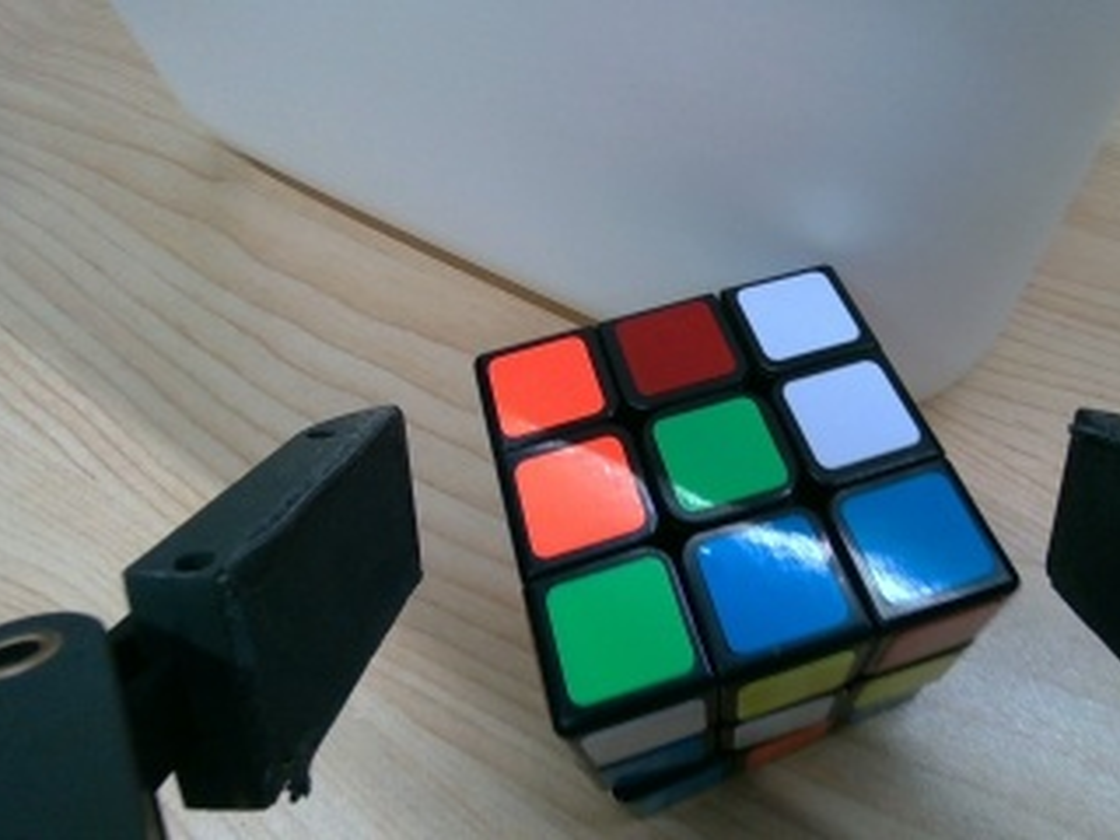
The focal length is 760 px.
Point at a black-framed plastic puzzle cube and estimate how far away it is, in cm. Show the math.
Location: (768, 572)
Edges: (525, 593), (958, 478)
Size in pixels = sqrt((958 - 525)^2 + (593 - 478)^2) = 448 px
Real size: about 5.5 cm
Depth = focal length * real size / size in pixels = 760 * 5.5 / 448 = 9.3 cm
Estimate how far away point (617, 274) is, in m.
0.149
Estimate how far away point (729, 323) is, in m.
0.111
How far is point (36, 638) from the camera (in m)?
0.060
